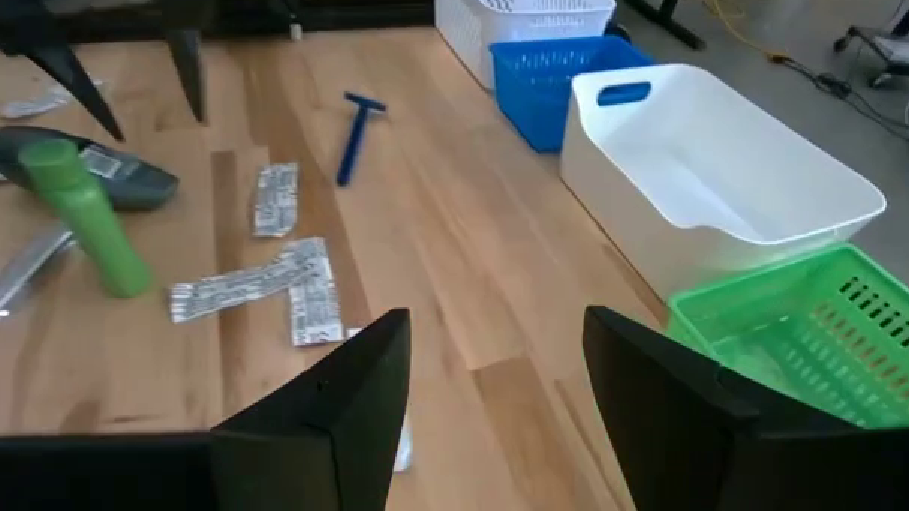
For the green bottle cap located at 51,161 to stay on its side of the gripper but get farther away, must it move right or left in the camera's view? -> Left.
Which border of the frame, left or right, lies furthest from the white bin located at 713,194? -> Left.
Where should a robot be, left or right of the white bin located at 713,194, to pull it away from the side edge of the picture it's nearest? -> Left.
